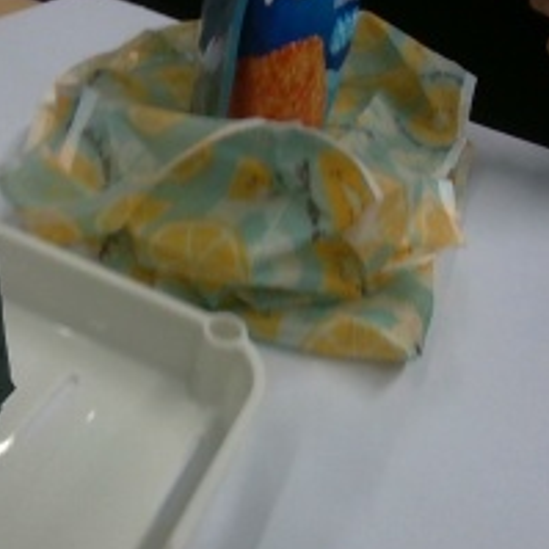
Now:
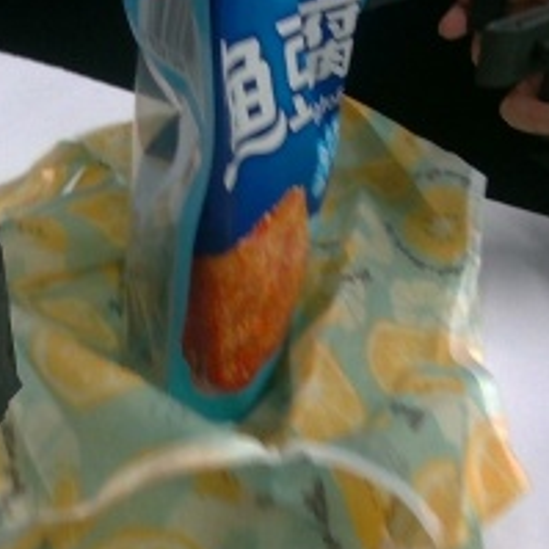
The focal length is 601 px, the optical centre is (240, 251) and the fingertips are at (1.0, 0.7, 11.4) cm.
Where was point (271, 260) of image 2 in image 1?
[294, 82]
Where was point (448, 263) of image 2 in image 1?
[440, 145]
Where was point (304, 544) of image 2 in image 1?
[295, 213]
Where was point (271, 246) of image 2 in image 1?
[295, 71]
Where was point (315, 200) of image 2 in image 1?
[332, 58]
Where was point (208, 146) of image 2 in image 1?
out of view
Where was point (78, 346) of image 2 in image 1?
[159, 108]
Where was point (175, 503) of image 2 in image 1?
[214, 205]
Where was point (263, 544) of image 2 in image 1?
[268, 217]
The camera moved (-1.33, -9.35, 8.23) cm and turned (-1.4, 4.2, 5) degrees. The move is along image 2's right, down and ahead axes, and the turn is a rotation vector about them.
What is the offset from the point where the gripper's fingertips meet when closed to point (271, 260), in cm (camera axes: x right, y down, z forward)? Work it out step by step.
Same point in image 1: (294, 82)
Lens distortion: small
With the camera's turn undone = (294, 82) rotated by (1.4, -4.2, -5) degrees = (234, 64)
Disparity in y = 64 - 260 = -196 px
Pixels from centre = 64 - 251 = -187 px
Depth = (focal length · move down - pixels from centre · move ahead) / disparity = (601 · (-9.35) - (-187) · 8.23) / (-196) = (-5619.35 - (-1539.01)) / (-196) = -4080.34 / (-196) = 20.8 cm
Right of the camera = (x - centre x) · depth / focal length = (271 - 240) · 20.8 / 601 = 1.1 cm
Down from the camera = (y - centre y) · depth / focal length = (260 - 251) · 20.8 / 601 = 0.3 cm
Offset = (right, down, depth) - fingertips = (1.1, 0.3, 20.8) - (1.0, 0.7, 11.4) = (0.1, -0.4, 9.4) cm
Would the fingertips close on that exact spot? no
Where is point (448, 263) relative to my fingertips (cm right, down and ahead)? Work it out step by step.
Same point in image 1: (440, 145)
Lens distortion: small
With the camera's turn undone = (440, 145) rotated by (1.4, -4.2, -5) degrees = (383, 117)
Disparity in y = 117 - 263 = -146 px
Pixels from centre = 117 - 251 = -134 px
Depth = (focal length · move down - pixels from centre · move ahead) / disparity = (601 · (-9.35) - (-134) · 8.23) / (-146) = (-5619.35 - (-1102.82)) / (-146) = -4516.53 / (-146) = 30.9 cm
Right of the camera = (x - centre x) · depth / focal length = (448 - 240) · 30.9 / 601 = 10.7 cm
Down from the camera = (y - centre y) · depth / focal length = (263 - 251) · 30.9 / 601 = 0.6 cm
Offset = (right, down, depth) - fingertips = (10.7, 0.6, 30.9) - (1.0, 0.7, 11.4) = (9.7, -0.1, 19.5) cm
Would the fingertips close on that exact spot? no
